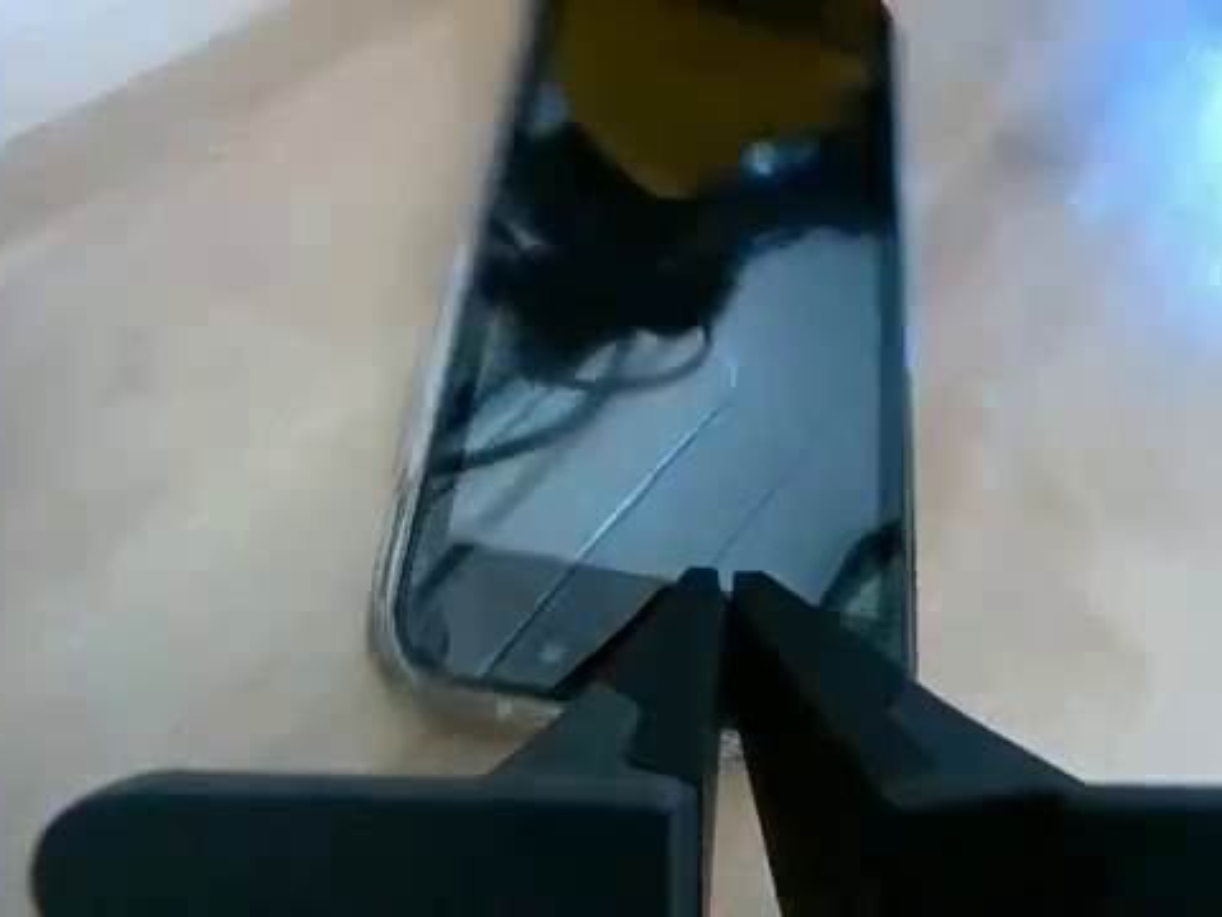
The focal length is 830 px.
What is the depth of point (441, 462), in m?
0.135
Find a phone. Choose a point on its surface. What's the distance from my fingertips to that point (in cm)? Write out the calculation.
Where the fingertips would meet: pixel (699, 611), depth ≈ 11.0 cm
Phone: pixel (663, 424), depth ≈ 14.7 cm
Ahead = object depth − fingertip depth = 14.7 − 11.0 = 3.7 cm
Right of the fingertips ≈ -0.3 cm
Down from the fingertips ≈ -2.7 cm
Straight-line distance = √(ahead² + right² + down²) = √(3.7² + (-0.3)² + (-2.7)²) = 4.6 cm
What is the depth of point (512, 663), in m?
0.127
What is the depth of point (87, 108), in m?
0.140
